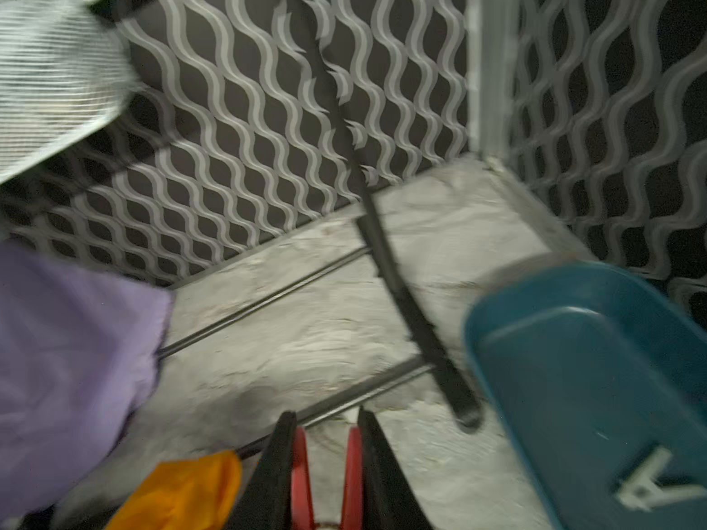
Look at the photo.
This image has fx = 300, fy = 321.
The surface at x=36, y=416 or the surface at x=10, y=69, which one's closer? the surface at x=10, y=69
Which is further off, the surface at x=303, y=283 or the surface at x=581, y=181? the surface at x=303, y=283
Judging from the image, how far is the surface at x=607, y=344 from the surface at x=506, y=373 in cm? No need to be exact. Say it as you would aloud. nine centimetres
